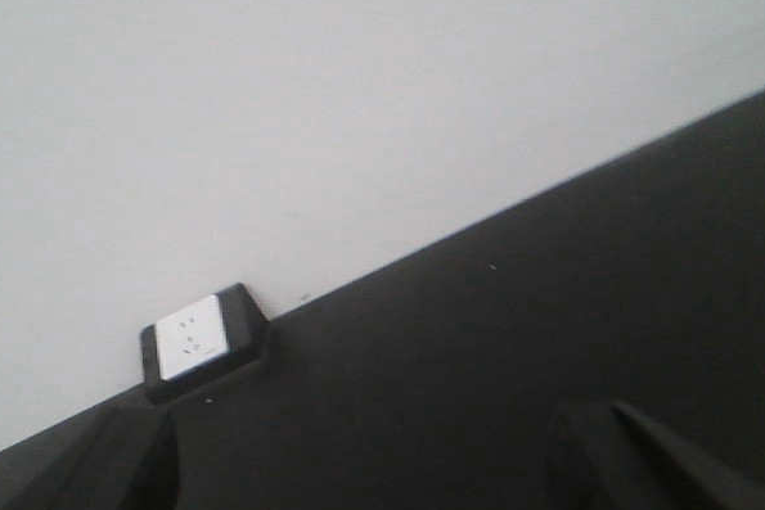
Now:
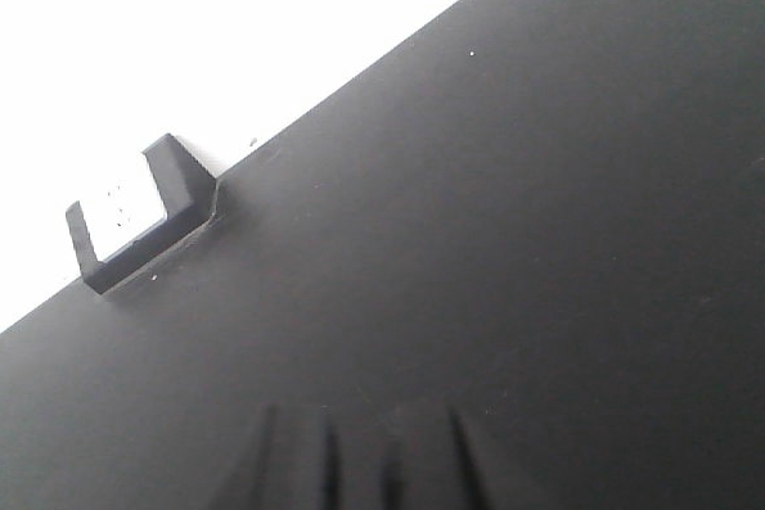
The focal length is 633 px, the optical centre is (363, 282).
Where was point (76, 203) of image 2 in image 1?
[151, 326]
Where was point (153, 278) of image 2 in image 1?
[208, 400]
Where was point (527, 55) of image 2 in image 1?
[533, 282]
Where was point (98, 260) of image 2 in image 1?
[161, 378]
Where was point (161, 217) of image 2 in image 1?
[224, 351]
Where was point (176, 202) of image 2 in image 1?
[239, 340]
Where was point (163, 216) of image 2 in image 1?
[226, 350]
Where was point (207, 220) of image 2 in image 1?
[260, 357]
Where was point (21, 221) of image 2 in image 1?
[100, 333]
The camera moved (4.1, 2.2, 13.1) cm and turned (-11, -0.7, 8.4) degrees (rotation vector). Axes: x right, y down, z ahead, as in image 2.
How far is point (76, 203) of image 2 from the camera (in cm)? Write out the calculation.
Same point in image 1: (151, 326)
Lens distortion: small
Corrected for the turn = (151, 326) rotated by (11, 0.7, -8.4) degrees = (159, 235)
Shift in x = 159 - 76 = 83 px
Pixels from centre = 159 - 363 = -204 px
Depth = (focal length * move right - pixels from centre * move ahead) / shift = (633 * 4.1 - (-204) * 13.1) / 83 = (2595.3 - (-2672.4)) / 83 = 5267.7 / 83 = 63.5 cm
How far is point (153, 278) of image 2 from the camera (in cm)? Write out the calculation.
Same point in image 1: (208, 400)
Lens distortion: small
Corrected for the turn = (208, 400) rotated by (11, 0.7, -8.4) degrees = (229, 298)
Shift in x = 229 - 153 = 76 px
Pixels from centre = 229 - 363 = -134 px
Depth = (focal length * move right - pixels from centre * move ahead) / shift = (633 * 4.1 - (-134) * 13.1) / 76 = (2595.3 - (-1755.4)) / 76 = 4350.7 / 76 = 57.2 cm
